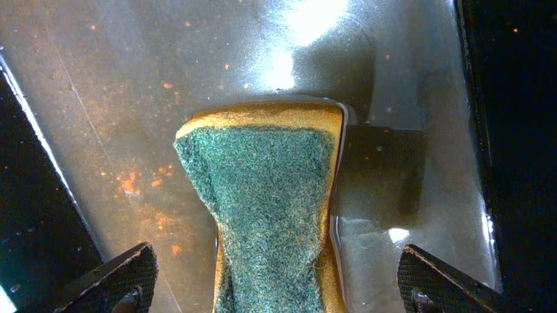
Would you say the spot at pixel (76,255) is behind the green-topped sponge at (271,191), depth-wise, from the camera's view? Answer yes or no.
yes
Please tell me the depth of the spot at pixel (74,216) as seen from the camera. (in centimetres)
roughly 13.1 cm
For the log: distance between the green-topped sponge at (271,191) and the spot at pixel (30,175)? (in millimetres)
roughly 107 mm
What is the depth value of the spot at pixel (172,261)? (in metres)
roughly 0.136 m
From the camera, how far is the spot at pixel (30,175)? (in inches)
roughly 4.7 in
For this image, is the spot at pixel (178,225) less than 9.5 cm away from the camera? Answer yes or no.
no
